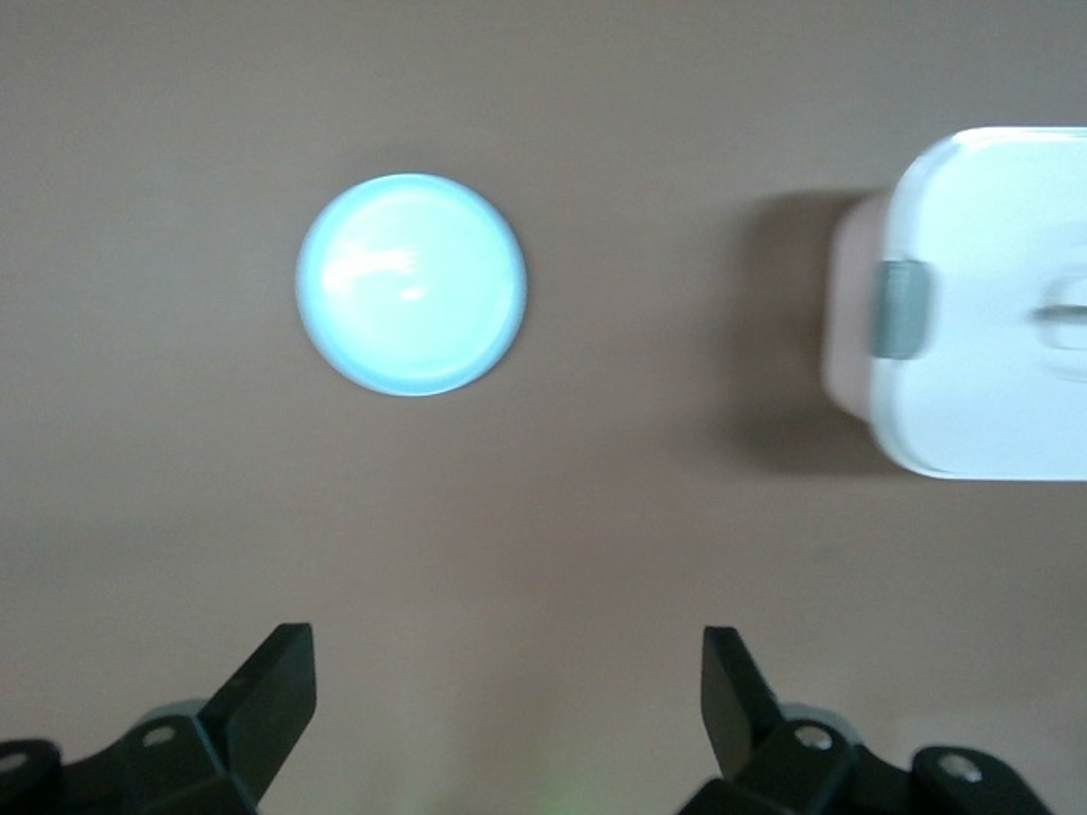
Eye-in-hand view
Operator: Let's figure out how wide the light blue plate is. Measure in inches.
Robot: ~7.6 in
